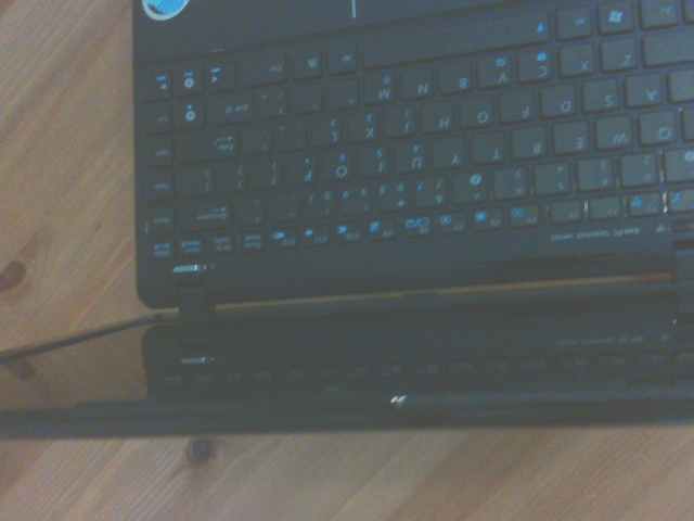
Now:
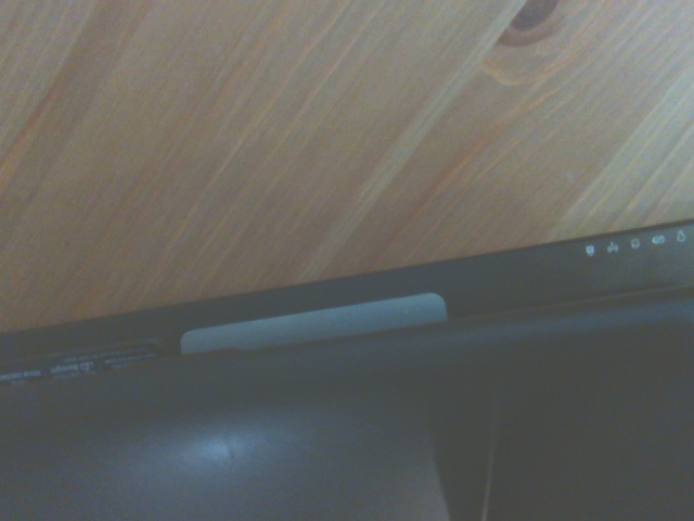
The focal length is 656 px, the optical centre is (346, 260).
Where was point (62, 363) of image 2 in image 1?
out of view
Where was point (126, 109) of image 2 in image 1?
out of view
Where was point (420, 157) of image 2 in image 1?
out of view
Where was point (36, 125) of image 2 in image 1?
out of view
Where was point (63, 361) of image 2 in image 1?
out of view
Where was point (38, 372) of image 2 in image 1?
out of view
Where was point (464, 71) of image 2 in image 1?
out of view
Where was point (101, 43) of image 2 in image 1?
out of view
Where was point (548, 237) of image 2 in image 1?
out of view
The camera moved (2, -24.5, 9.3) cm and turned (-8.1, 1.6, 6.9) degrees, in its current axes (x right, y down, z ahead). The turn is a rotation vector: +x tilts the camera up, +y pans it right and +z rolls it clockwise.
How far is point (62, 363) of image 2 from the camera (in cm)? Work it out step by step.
Match in image 1: out of view, so can't triangulate
Estimated depth ≈ 21.8 cm
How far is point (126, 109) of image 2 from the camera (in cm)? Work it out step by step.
Match in image 1: out of view, so can't triangulate
Estimated depth ≈ 21.7 cm
